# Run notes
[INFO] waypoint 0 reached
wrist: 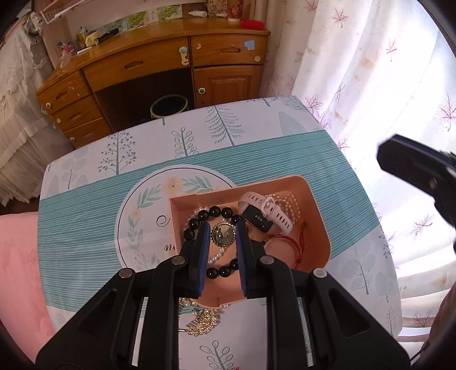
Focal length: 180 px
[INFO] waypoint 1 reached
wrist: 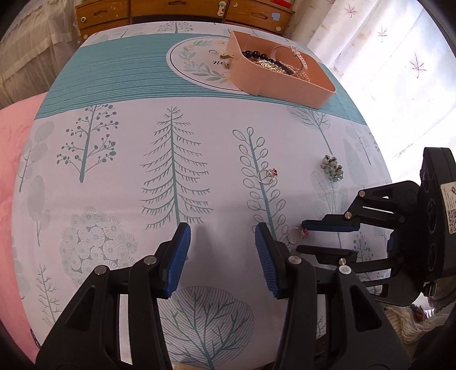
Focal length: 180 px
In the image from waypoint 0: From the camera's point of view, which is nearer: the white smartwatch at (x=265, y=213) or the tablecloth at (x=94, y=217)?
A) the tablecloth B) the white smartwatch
B) the white smartwatch
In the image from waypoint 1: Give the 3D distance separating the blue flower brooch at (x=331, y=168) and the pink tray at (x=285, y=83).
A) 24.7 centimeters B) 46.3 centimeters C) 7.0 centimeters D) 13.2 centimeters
D) 13.2 centimeters
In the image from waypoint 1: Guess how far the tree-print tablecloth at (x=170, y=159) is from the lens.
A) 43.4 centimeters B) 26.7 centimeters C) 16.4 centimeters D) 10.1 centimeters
C) 16.4 centimeters
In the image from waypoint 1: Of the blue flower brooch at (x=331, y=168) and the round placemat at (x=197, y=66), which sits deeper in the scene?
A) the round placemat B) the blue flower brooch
A) the round placemat
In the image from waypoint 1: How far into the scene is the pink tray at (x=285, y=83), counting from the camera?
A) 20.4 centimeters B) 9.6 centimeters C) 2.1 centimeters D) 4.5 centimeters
A) 20.4 centimeters
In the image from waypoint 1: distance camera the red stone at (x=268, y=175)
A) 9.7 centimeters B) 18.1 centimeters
B) 18.1 centimeters
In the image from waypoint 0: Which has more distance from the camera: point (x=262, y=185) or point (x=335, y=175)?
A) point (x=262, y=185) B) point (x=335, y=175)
B) point (x=335, y=175)
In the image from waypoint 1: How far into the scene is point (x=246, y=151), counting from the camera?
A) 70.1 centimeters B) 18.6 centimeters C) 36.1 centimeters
B) 18.6 centimeters
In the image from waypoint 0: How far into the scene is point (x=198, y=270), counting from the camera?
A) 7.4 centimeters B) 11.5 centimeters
A) 7.4 centimeters
